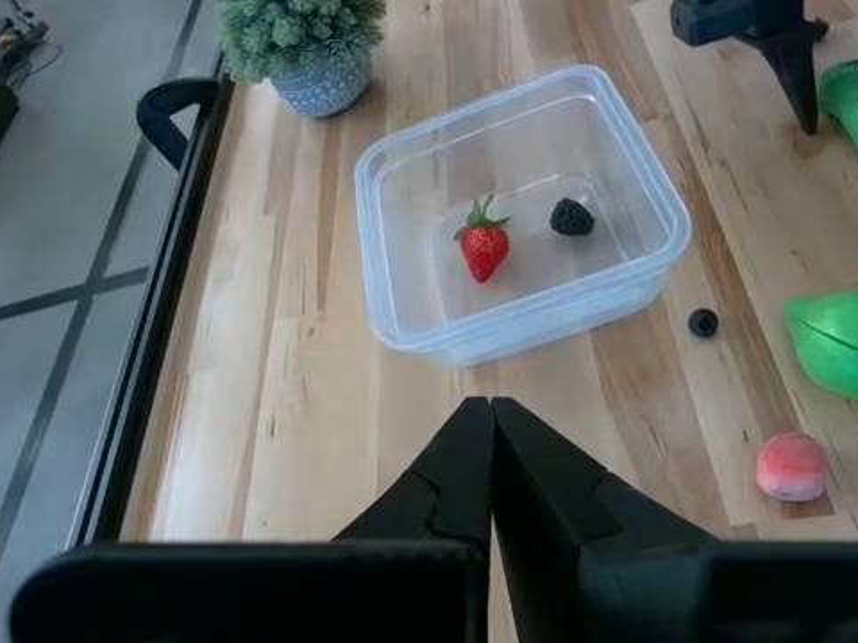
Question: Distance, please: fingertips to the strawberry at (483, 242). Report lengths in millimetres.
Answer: 258

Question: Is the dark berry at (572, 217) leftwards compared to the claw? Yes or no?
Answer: No

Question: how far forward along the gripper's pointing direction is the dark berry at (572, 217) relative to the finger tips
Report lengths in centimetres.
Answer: 26.5

